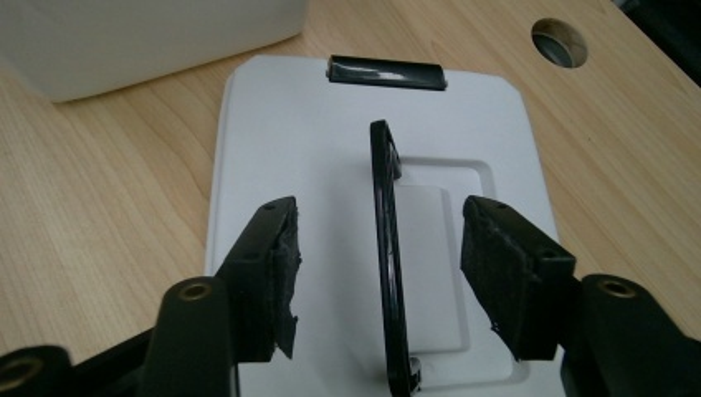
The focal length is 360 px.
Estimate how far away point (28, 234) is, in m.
0.169
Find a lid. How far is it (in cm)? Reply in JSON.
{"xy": [273, 149], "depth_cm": 17.8}
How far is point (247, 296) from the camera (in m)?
0.072
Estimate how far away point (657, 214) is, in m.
0.241
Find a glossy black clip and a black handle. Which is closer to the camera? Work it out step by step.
Glossy black clip: pixel (386, 71), depth: about 20.4 cm
Black handle: pixel (386, 248), depth: about 12.8 cm
Depths: 12.8 < 20.4
Closer to the camera: black handle
